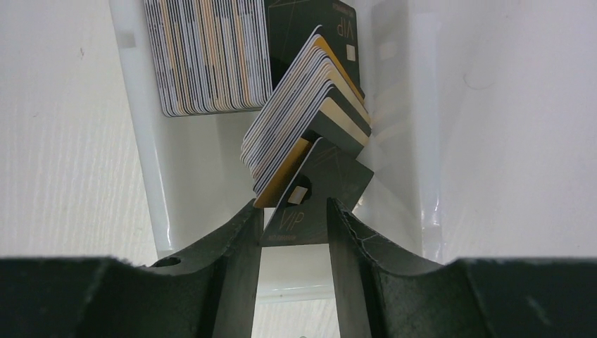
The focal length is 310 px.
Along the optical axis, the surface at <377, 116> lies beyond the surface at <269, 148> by 7 centimetres.
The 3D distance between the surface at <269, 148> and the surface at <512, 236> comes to 18 centimetres.
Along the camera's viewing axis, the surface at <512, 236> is 20 centimetres out.
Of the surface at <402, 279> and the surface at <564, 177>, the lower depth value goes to the surface at <402, 279>.
